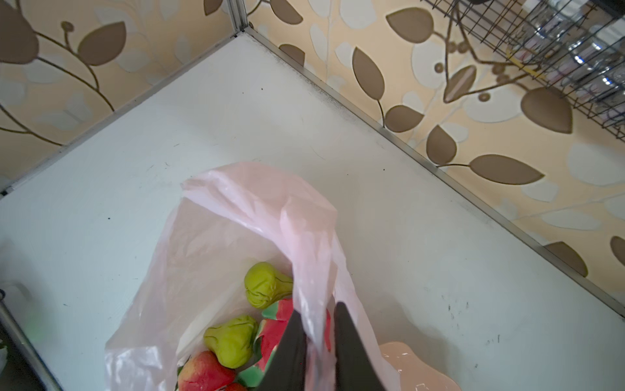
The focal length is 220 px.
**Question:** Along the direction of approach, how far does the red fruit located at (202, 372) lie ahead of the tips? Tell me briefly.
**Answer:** The red fruit located at (202, 372): 10.8 centimetres.

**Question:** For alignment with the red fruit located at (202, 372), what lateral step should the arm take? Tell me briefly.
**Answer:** 16.3 centimetres to the left, approximately.

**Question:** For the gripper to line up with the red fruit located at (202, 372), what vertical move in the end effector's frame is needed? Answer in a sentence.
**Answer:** Shift 26.5 centimetres down to line up.

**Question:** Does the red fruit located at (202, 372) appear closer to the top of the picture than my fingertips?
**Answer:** No.

